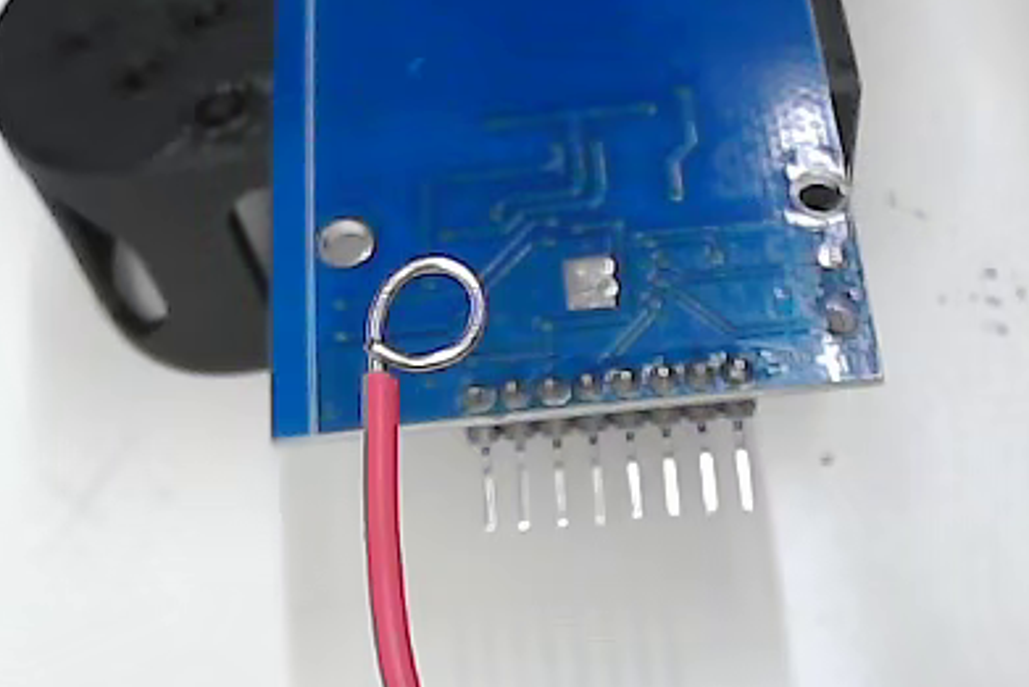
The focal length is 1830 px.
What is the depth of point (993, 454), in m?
0.331
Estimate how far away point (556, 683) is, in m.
0.323
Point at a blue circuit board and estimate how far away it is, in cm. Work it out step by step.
Position in the image: (580, 114)
Opposite edges: (277, 184), (803, 184)
Apparent size = 803 - 277 = 526 px
Real size ≈ 8.0 cm
Depth = focal length * real size / apparent size = 1830 * 8.0 / 526 = 27.8 cm
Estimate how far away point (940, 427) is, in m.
0.334
